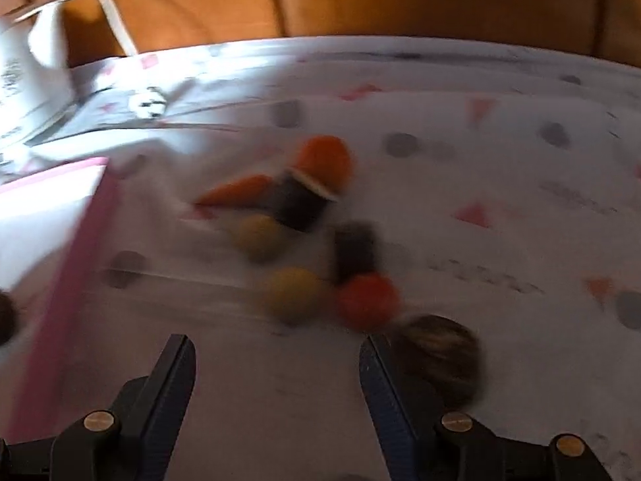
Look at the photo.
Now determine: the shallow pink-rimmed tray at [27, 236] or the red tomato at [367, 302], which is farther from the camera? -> Probably the shallow pink-rimmed tray.
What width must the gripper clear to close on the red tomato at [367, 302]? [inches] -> Something like 1.1 inches.
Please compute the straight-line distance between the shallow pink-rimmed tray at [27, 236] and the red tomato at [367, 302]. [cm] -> About 26.6 centimetres.
